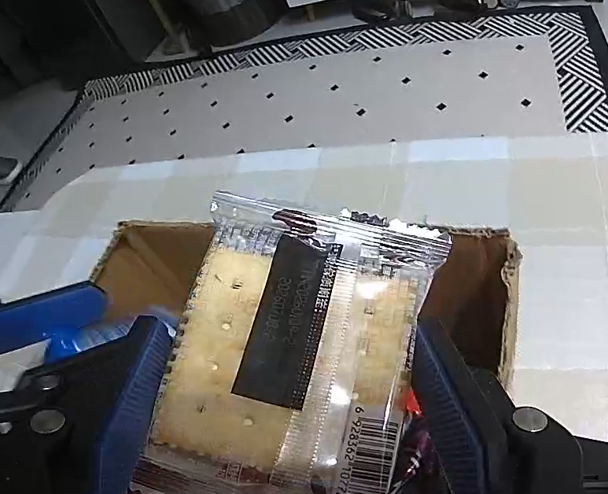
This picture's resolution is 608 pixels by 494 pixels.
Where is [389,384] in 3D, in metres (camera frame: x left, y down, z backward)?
(-0.021, 0.034, -0.115)

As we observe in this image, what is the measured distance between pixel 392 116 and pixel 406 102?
0.213 feet

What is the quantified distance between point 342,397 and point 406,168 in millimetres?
281

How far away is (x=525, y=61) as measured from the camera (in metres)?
1.155

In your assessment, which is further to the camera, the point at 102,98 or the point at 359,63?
the point at 102,98

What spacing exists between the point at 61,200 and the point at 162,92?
1387 millimetres

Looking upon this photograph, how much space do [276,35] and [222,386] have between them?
1.825 meters

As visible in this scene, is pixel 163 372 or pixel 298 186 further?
pixel 298 186

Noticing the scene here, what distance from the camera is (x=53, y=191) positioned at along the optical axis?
1.622 metres

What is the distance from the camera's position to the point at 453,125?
1.114 metres

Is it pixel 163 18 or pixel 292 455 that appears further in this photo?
pixel 163 18

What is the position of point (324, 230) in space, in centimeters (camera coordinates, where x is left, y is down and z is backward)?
(-0.6, -0.5, -13.6)

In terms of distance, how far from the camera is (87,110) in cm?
197.7

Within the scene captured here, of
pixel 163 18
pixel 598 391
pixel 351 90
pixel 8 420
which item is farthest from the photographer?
pixel 163 18

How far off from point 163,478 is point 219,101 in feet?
5.165

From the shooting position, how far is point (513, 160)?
33.2cm

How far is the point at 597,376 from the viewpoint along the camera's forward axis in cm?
22.1

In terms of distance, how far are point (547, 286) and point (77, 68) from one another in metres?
2.396

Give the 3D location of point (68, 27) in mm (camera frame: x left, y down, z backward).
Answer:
(1084, -994, -1859)

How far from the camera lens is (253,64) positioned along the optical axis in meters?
1.638

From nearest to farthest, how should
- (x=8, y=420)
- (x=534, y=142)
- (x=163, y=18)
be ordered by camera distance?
(x=8, y=420) → (x=534, y=142) → (x=163, y=18)

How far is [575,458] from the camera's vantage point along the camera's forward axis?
6.6 cm

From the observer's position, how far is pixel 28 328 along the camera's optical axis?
0.674 ft
